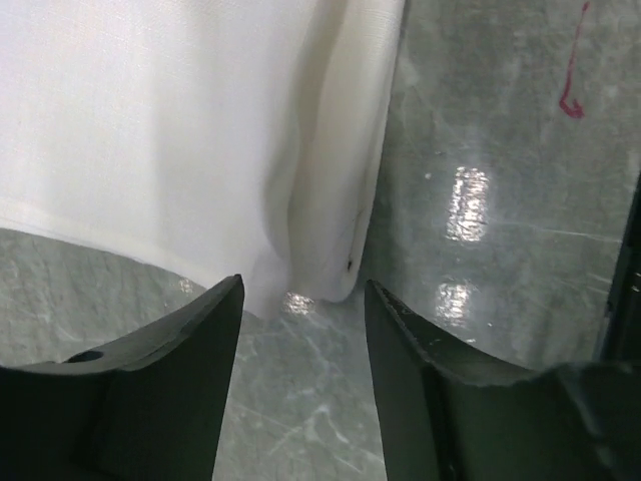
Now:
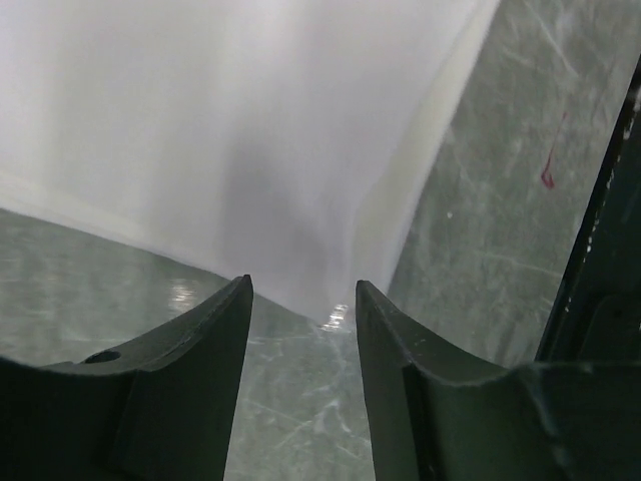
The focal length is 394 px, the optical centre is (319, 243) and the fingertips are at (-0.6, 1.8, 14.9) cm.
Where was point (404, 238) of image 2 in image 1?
[368, 212]
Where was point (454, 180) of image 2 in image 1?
[427, 131]
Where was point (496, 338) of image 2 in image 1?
[525, 331]
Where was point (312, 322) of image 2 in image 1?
[283, 318]
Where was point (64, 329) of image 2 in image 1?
[59, 330]
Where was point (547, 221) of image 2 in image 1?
[581, 166]
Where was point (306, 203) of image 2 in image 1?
[237, 186]
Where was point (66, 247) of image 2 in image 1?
[46, 254]
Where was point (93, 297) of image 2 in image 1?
[76, 299]
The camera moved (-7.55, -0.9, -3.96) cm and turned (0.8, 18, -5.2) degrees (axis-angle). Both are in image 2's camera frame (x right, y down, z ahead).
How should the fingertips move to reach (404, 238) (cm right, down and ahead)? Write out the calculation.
Match in image 1: (368, 212)
Lens distortion: small
Corrected for the turn = (368, 212) rotated by (-0.8, -18, 5.2) degrees = (246, 216)
Parallax in x = 246 - 404 = -158 px
Pixels from centre = 246 - 319 = -73 px
Depth = (focal length × move right - pixels from centre × move ahead) / parallax = (394 × (-7.55) - (-73) × (-3.96)) / (-158) = (-2974.7 - 289.08) / (-158) = -3263.78 / (-158) = 20.7 cm
Right of the camera = (x - centre x) × depth / focal length = (404 - 319) × 20.7 / 394 = 4.5 cm
Down from the camera = (y - centre y) × depth / focal length = (238 - 243) × 20.7 / 394 = -0.3 cm
From the fingertips = (right, down, depth) - fingertips = (4.5, -0.3, 20.7) - (-0.6, 1.8, 14.9) = (5.1, -2.1, 5.8) cm
Between the fingers? no
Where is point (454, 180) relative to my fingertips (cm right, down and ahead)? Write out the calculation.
Match in image 1: (427, 131)
Lens distortion: small
Corrected for the turn = (427, 131) rotated by (-0.8, -18, 5.2) degrees = (310, 145)
Parallax in x = 310 - 454 = -144 px
Pixels from centre = 310 - 319 = -9 px
Depth = (focal length × move right - pixels from centre × move ahead) / parallax = (394 × (-7.55) - (-9) × (-3.96)) / (-144) = (-2974.7 - 35.64) / (-144) = -3010.34 / (-144) = 20.9 cm
Right of the camera = (x - centre x) × depth / focal length = (454 - 319) × 20.9 / 394 = 7.2 cm
Down from the camera = (y - centre y) × depth / focal length = (180 - 243) × 20.9 / 394 = -3.3 cm
From the fingertips = (right, down, depth) - fingertips = (7.2, -3.3, 20.9) - (-0.6, 1.8, 14.9) = (7.8, -5.1, 6.0) cm
Between the fingers? no
